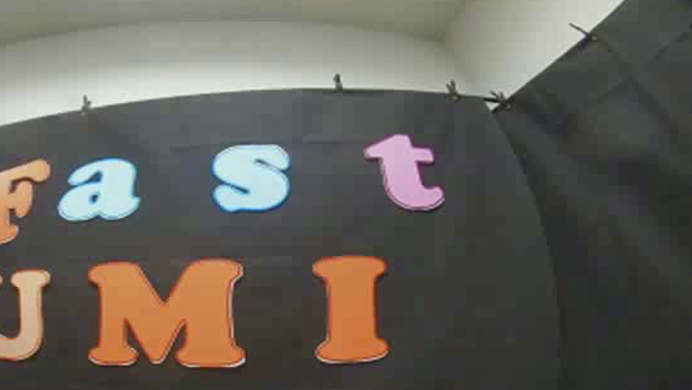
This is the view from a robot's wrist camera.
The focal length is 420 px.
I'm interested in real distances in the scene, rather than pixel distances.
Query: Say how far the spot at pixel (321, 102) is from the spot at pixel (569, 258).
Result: 71.5 cm
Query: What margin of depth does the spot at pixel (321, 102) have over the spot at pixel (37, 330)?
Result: 34.1 cm
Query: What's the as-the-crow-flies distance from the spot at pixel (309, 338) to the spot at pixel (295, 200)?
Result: 32.7 cm
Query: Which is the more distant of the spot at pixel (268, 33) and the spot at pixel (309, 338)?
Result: the spot at pixel (268, 33)
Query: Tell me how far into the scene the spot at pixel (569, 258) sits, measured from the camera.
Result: 89.2 cm
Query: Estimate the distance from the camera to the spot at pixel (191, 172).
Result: 86.4 cm
